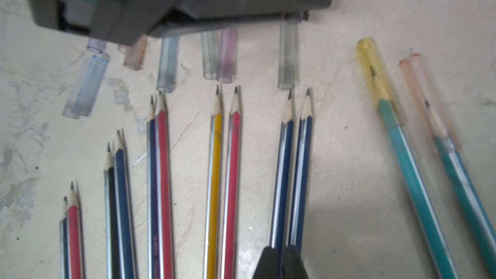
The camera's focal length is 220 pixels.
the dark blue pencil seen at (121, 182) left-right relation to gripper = Left
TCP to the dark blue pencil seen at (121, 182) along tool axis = 6.0 centimeters
